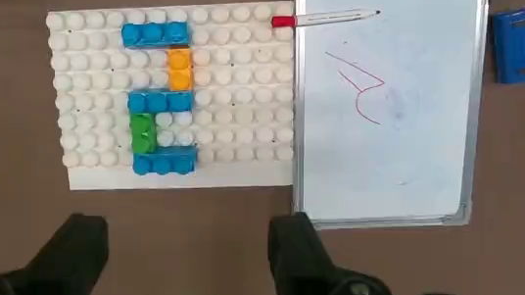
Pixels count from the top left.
[request] How much distance separates the camera from the smooth silver-framed whiteboard?
Options: 0.588 m | 3.862 m | 2.062 m | 1.101 m
[reply] 0.588 m
[request] I'm curious how wide the square white studded baseplate is.
Options: 0.370 m | 0.215 m
[reply] 0.370 m
[request] Checking: how far is the pen from my camera right now?
Options: 0.308 m | 0.570 m
[reply] 0.570 m
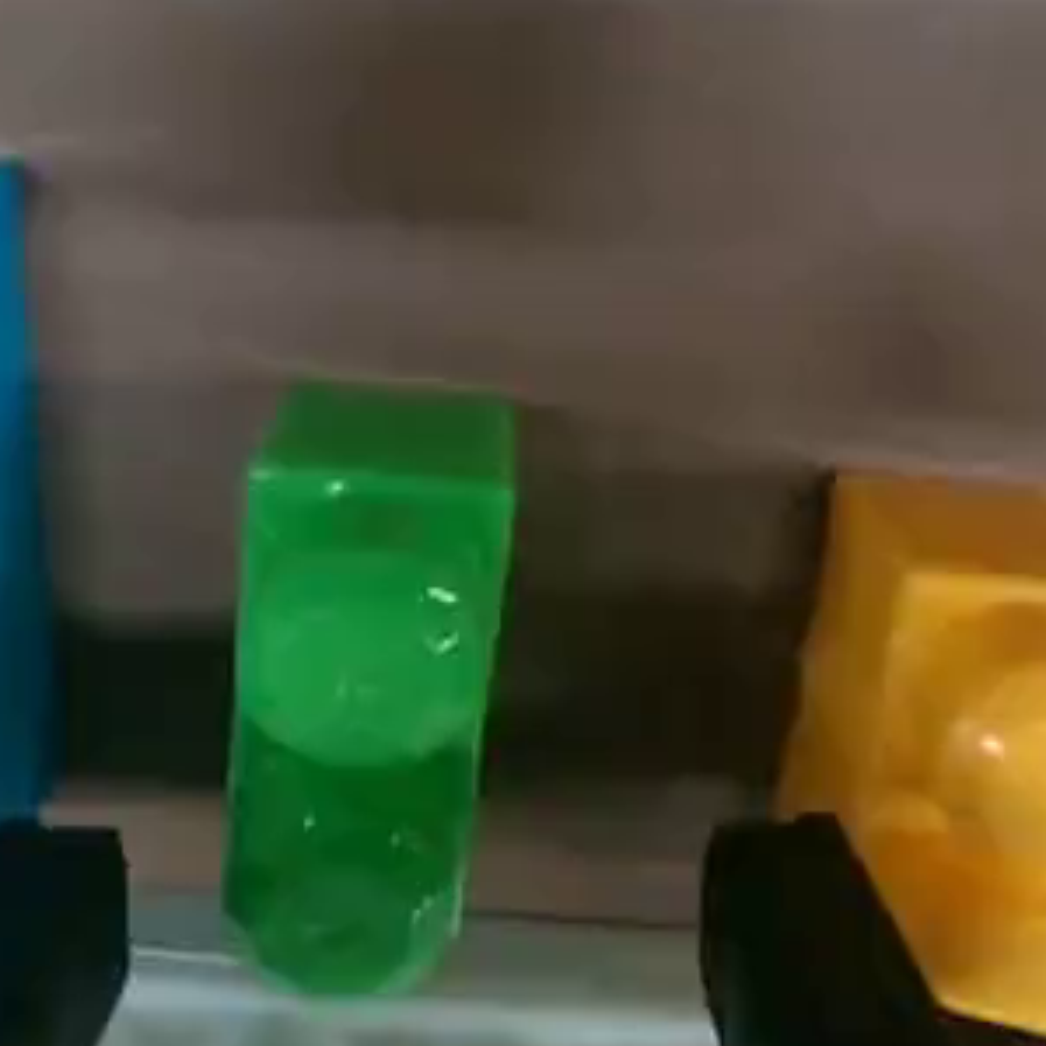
[request] How much distance separates the camera from the green block at <379, 509>?
Options: 0.154 m | 0.266 m | 0.460 m
[reply] 0.154 m
[request] I'm curious how wide the green block at <379, 509> is.
Options: 0.040 m | 0.026 m
[reply] 0.026 m
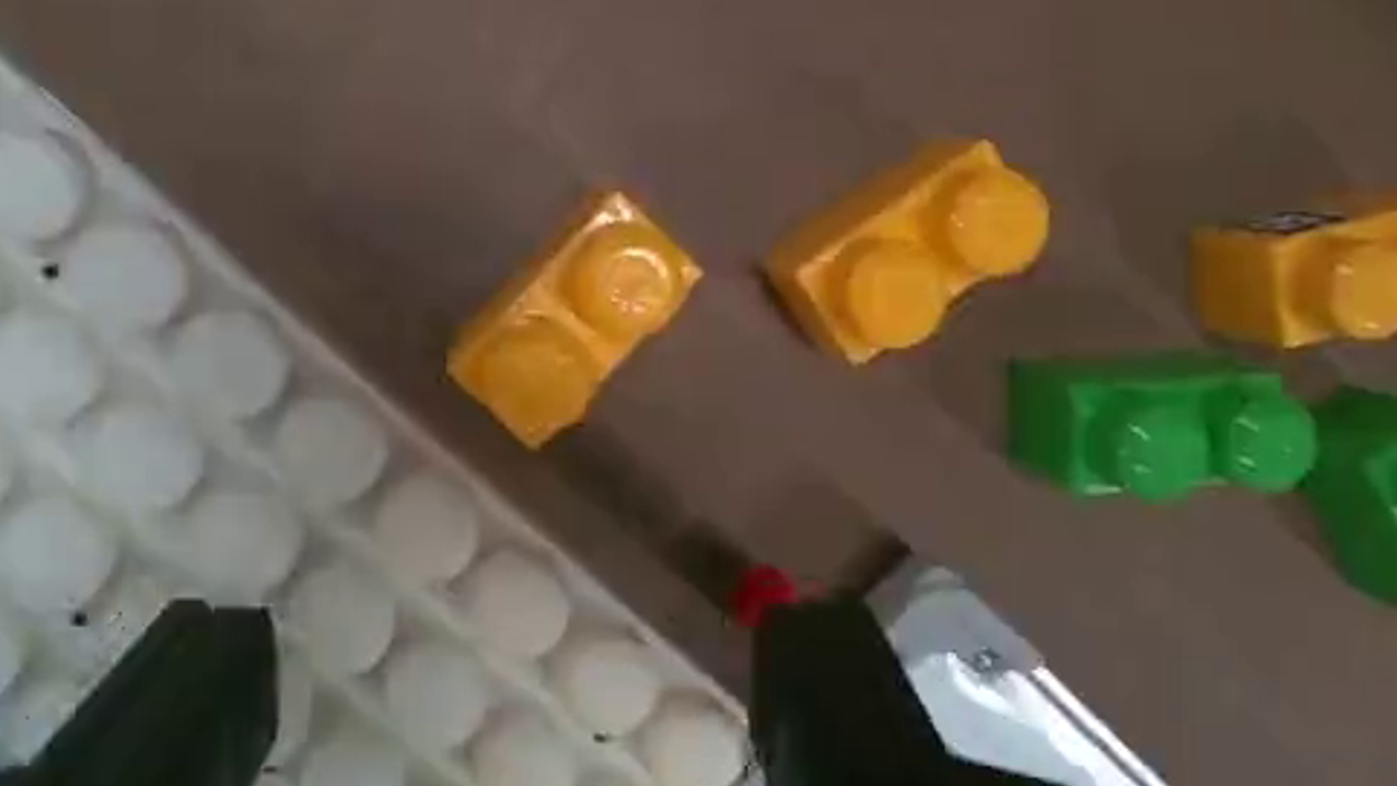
[request] How much distance separates the camera from the orange-yellow studded plastic brick at <1328, 271>?
Options: 0.176 m | 0.494 m | 0.295 m | 0.105 m
[reply] 0.295 m
[request] I'm curious how wide the orange-yellow block at <537, 355> is.
Options: 0.019 m | 0.034 m | 0.062 m
[reply] 0.034 m
